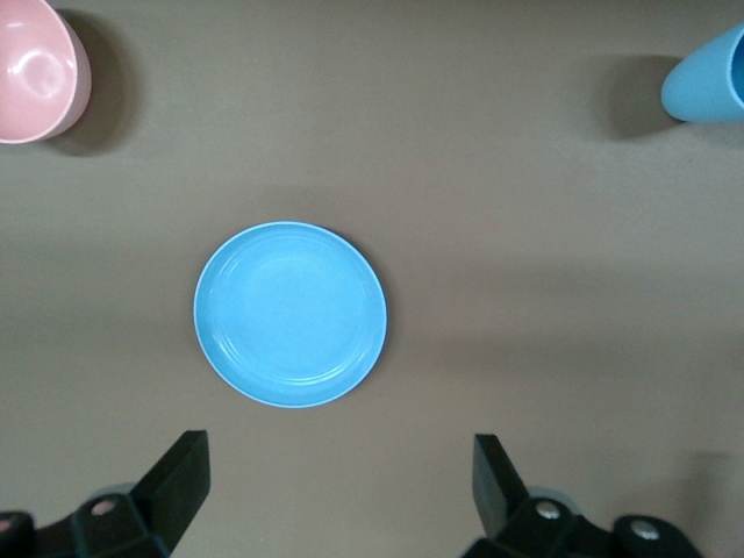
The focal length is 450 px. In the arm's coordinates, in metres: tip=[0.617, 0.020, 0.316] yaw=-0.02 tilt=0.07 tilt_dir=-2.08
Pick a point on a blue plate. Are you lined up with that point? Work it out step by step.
Blue plate: pixel (291, 314)
Spot straight below the gripper: (371, 286)
Error right in the image ≈ -0.086 m
Error up in the image ≈ -0.032 m
Image right, in the arm's axes = (cos(yaw), sin(yaw)) = (cos(-0.02), sin(-0.02)) = (1.000, -0.020)
Image up, in the arm's axes = (-sin(yaw), cos(yaw)) = (0.020, 1.000)
Move = error right · image right + error up · image up = -0.086 · (1.000, -0.020) + (-0.032) · (0.020, 1.000) = (-0.087, -0.030) m
New position = tip + move = (0.617, 0.020) + (-0.087, -0.030) = (0.530, -0.010) m
Distance to move = √((-0.087)² + (-0.030)²) = 0.092 m
Lined up (within 0.02 m)? 0.092 ≥ 0.02, so no
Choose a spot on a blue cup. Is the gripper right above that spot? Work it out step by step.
Blue cup: pixel (703, 90)
Spot straight below the gripper: (371, 286)
Error right in the image ≈ 0.279 m
Error up in the image ≈ 0.176 m
Image right, in the arm's axes = (cos(yaw), sin(yaw)) = (cos(-0.02), sin(-0.02)) = (1.000, -0.020)
Image up, in the arm's axes = (-sin(yaw), cos(yaw)) = (0.020, 1.000)
Move = error right · image right + error up · image up = 0.279 · (1.000, -0.020) + 0.176 · (0.020, 1.000) = (0.283, 0.170) m
New position = tip + move = (0.617, 0.020) + (0.283, 0.170) = (0.900, 0.190) m
Distance to move = √(0.283² + 0.170²) = 0.330 m
Lined up (within 0.02 m)? 0.330 ≥ 0.02, so no
